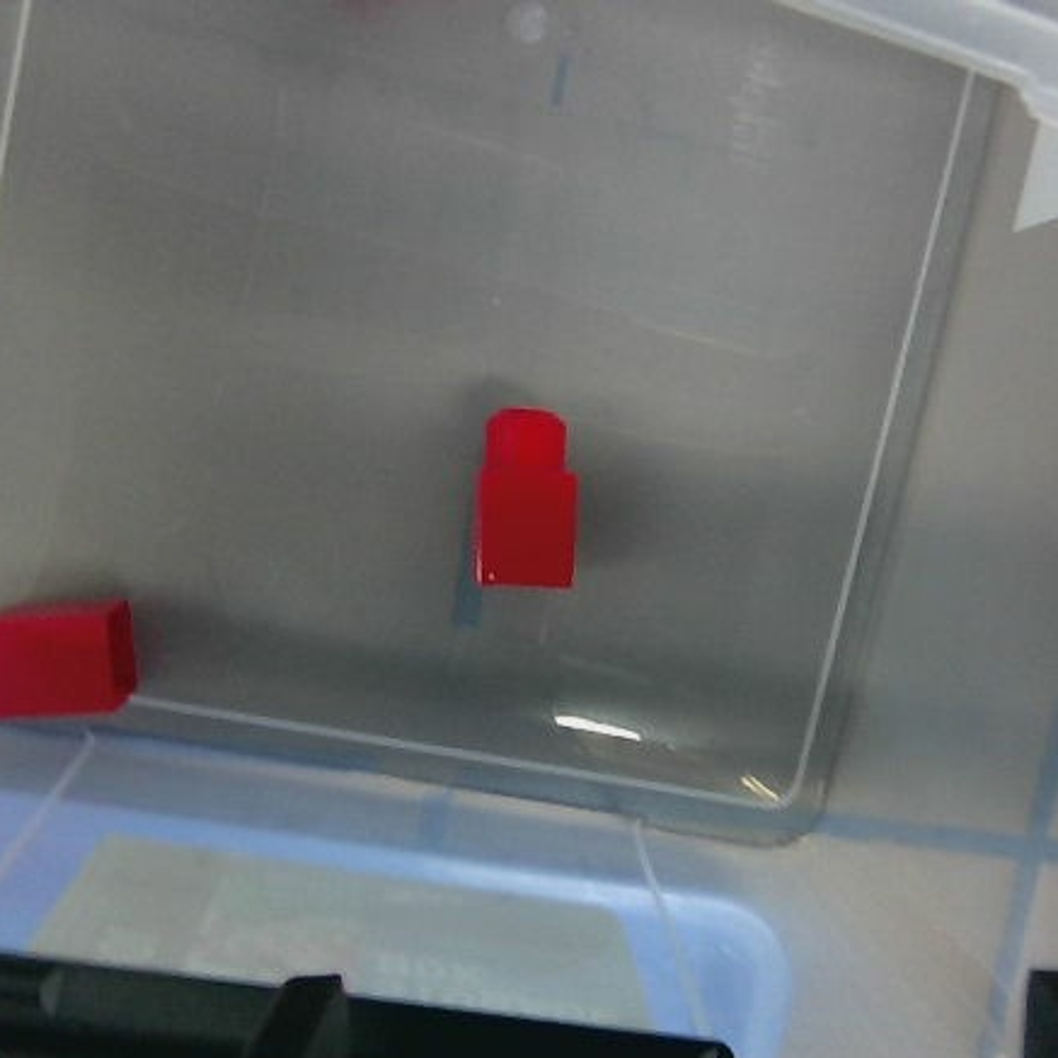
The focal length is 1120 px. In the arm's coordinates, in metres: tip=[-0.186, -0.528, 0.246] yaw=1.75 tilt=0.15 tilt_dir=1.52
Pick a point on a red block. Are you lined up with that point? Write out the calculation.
Red block: pixel (47, 659)
Going straight down, the gripper lands at: (538, 651)
Offset right in the image ≈ -0.154 m
Offset up in the image ≈ 0.011 m
Image right, in the arm's axes = (cos(yaw), sin(yaw)) = (cos(1.75), sin(1.75)) = (-0.178, 0.984)
Image up, in the arm's axes = (-sin(yaw), cos(yaw)) = (-0.984, -0.178)
Move = offset right · image right + offset up · image up = -0.154 · (-0.178, 0.984) + 0.011 · (-0.984, -0.178) = (0.017, -0.153) m
Target = tip + move = (-0.186, -0.528) + (0.017, -0.153) = (-0.169, -0.681) m
Distance to move = √(0.017² + (-0.153)²) = 0.154 m
Lined up (within 0.02 m)? 0.154 ≥ 0.02, so no
